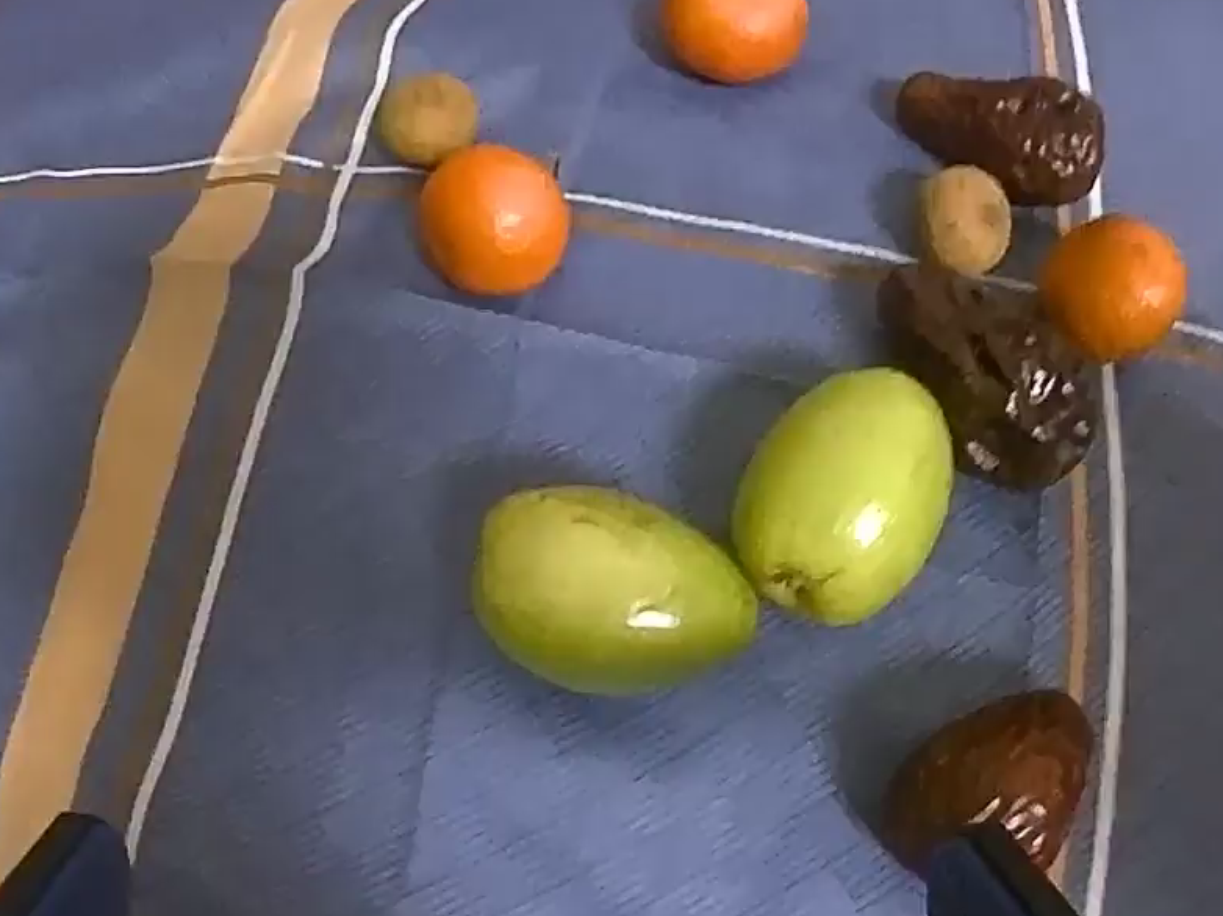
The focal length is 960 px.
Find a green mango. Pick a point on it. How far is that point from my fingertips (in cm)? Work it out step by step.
Where the fingertips would meet: pixel (516, 784), depth ≈ 13.1 cm
Green mango: pixel (596, 593), depth ≈ 16.5 cm
Forward = object depth − fingertip depth = 16.5 − 13.1 = 3.4 cm
Right of the fingertips ≈ 1.4 cm
Down from the fingertips ≈ -2.5 cm
Total distance = √(forward² + right² + down²) = √(3.4² + 1.4² + (-2.5)²) = 4.4 cm
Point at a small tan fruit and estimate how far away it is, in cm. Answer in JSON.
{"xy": [430, 113], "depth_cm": 23.0}
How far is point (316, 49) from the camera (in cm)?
26.9
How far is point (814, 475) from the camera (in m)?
0.166
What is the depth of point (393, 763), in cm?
19.2
